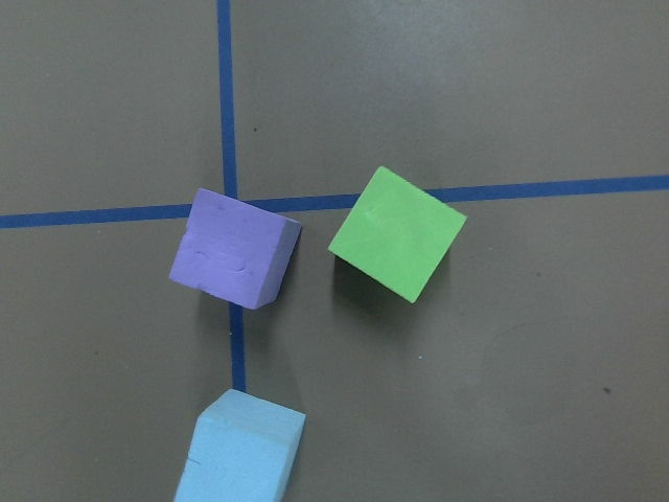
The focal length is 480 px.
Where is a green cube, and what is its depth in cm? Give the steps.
Position in the image: (398, 230)
Opposite edges: (353, 206), (439, 260)
Span in the image = √((439 - 353)² + (260 - 206)²) = 102 px
Real span ≈ 5.9 cm
Distance from the camera = focal length · real span / span in the image = 480 · 5.9 / 102 = 27.8 cm
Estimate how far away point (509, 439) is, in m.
0.329
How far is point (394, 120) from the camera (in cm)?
34.0
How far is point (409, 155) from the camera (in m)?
0.338
